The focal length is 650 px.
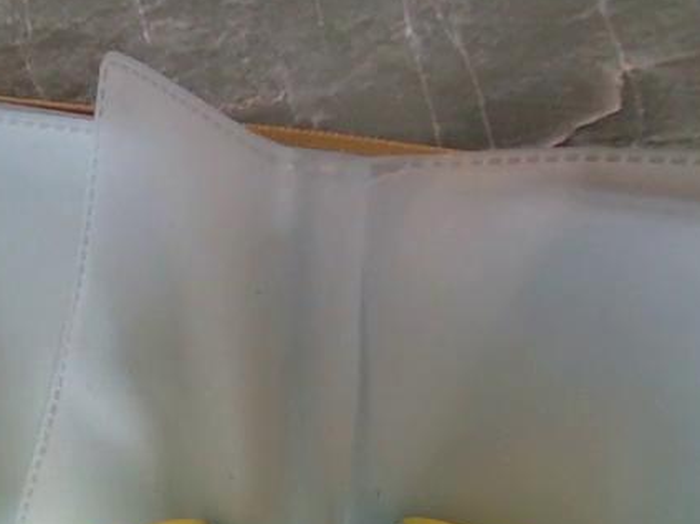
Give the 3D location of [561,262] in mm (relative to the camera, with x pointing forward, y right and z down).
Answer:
(80, 25, 0)

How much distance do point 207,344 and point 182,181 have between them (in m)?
0.023

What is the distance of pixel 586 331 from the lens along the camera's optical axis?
0.080 m

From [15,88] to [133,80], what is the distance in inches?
0.87

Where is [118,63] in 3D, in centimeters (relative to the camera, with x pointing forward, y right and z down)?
(9.3, -3.4, -2.9)

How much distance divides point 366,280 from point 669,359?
37 mm

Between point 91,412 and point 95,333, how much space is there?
0.013m

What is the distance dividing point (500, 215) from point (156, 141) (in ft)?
0.153

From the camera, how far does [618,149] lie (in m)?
0.079

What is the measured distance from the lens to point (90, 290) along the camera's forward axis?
3.66 inches

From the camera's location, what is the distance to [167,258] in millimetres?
89

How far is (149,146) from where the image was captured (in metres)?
0.088

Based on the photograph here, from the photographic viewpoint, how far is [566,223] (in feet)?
0.260

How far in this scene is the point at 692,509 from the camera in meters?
0.081

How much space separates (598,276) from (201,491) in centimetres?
6.2

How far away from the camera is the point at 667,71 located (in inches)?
3.05

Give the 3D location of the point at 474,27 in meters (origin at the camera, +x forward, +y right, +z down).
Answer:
(0.082, 0.015, -0.029)

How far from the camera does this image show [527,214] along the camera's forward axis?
3.14 inches
